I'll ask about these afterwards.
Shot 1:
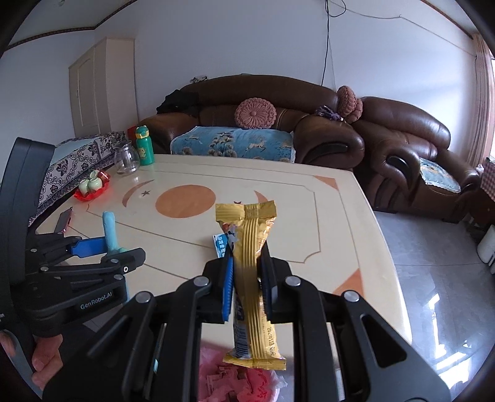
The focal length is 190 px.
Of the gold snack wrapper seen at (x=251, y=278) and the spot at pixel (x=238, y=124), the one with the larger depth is the spot at pixel (x=238, y=124).
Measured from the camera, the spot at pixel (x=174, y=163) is 0.87 metres away.
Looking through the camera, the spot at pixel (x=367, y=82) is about 1.42 metres away.
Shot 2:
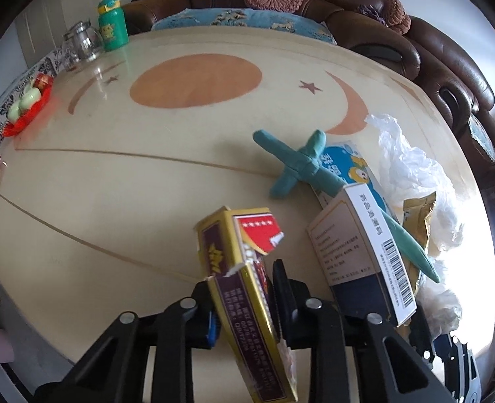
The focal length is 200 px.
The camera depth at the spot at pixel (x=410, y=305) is 0.07 metres.
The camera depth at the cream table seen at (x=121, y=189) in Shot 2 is 0.16 metres.
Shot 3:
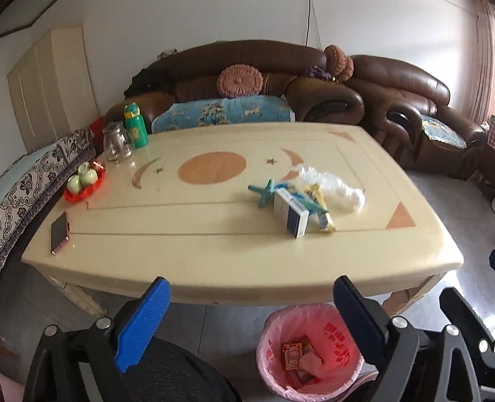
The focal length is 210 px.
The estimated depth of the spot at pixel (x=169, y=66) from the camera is 1.59 metres.
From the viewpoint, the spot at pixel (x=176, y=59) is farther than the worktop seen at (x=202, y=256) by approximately 1.20 metres.
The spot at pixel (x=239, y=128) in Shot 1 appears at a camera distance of 1.56 metres.
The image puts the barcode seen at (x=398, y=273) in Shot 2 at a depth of 0.08 metres.
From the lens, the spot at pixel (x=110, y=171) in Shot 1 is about 0.83 metres away.
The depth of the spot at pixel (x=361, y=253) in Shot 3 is 0.36 metres.
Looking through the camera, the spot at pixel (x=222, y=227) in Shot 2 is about 0.08 metres away.
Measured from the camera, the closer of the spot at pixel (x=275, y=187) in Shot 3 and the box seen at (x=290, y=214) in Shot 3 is the box seen at (x=290, y=214) in Shot 3.
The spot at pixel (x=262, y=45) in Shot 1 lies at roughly 1.52 metres from the camera.
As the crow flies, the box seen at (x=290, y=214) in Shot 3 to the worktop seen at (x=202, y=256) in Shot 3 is 0.18 metres.
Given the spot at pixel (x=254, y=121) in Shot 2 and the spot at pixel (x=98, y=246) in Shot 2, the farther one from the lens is the spot at pixel (x=254, y=121) in Shot 2.
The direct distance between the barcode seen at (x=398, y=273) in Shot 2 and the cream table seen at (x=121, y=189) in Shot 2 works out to 0.22 metres.
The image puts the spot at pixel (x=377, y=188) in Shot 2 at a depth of 0.16 metres.
